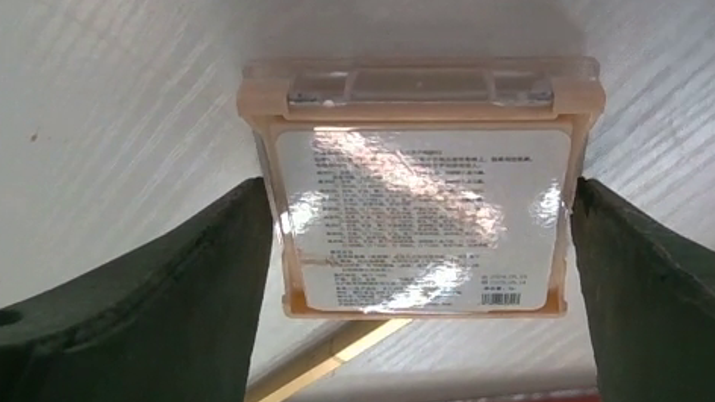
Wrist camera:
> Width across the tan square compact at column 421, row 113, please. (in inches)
2.5
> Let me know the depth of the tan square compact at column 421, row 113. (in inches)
4.9
